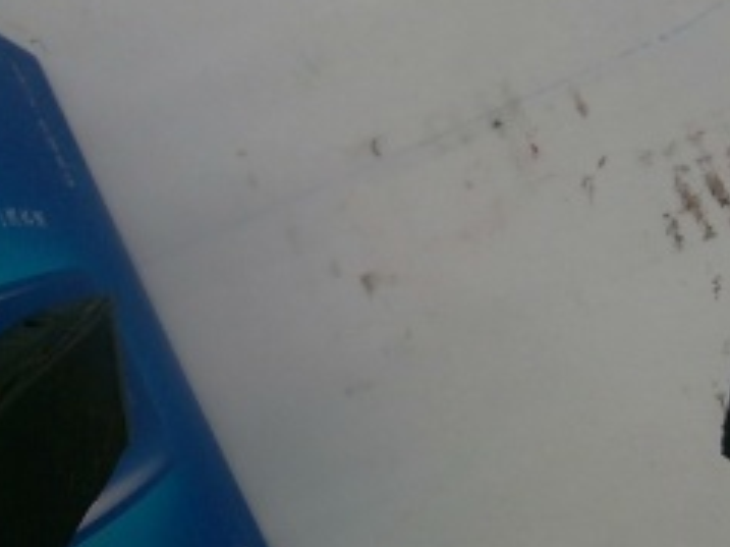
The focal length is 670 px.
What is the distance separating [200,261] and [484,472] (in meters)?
0.137

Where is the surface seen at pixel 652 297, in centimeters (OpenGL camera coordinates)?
(11.0, -0.9, -25.4)

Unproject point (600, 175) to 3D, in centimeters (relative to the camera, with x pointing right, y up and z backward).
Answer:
(8.9, 3.7, -25.1)

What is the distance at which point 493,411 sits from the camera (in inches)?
10.12

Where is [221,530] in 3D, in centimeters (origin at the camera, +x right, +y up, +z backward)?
(-4.8, -8.6, -22.1)

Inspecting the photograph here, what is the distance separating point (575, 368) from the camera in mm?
256

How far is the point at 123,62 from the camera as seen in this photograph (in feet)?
0.817

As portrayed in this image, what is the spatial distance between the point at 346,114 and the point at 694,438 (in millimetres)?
184

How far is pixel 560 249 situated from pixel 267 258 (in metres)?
0.112

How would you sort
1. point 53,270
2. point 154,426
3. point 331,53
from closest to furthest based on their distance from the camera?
point 53,270 → point 154,426 → point 331,53

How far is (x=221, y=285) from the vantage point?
0.254 m

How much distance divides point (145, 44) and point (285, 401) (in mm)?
146

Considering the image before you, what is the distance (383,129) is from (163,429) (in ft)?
0.434

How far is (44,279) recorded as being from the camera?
177 mm

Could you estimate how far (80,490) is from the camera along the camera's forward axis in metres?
0.082

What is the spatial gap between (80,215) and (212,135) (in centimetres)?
5.7

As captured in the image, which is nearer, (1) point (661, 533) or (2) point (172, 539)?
(2) point (172, 539)

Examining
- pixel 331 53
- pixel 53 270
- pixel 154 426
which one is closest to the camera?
pixel 53 270

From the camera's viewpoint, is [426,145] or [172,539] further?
[426,145]

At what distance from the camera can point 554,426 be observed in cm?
25.7

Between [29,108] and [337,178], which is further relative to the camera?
[337,178]

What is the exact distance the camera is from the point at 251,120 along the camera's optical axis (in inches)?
9.85

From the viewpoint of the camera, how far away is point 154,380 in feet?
0.728
